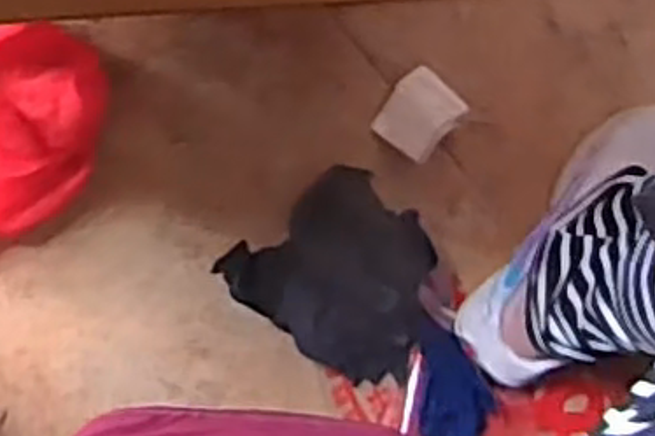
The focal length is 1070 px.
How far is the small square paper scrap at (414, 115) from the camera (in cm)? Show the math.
Opposite edges: (447, 83), (389, 147)
Actual size ≈ 6.7 cm
Size in the image = √((447 - 389)² + (147 - 83)²) = 86 px
Depth = focal length × actual size / size in the image = 1070 × 6.7 / 86 = 83.4 cm
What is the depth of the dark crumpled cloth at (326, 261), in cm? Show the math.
Opposite edges: (241, 242), (397, 380)
Actual size ≈ 16.0 cm
Size in the image = √((397 - 241)² + (380 - 242)²) = 208 px
Depth = focal length × actual size / size in the image = 1070 × 16.0 / 208 = 82.3 cm
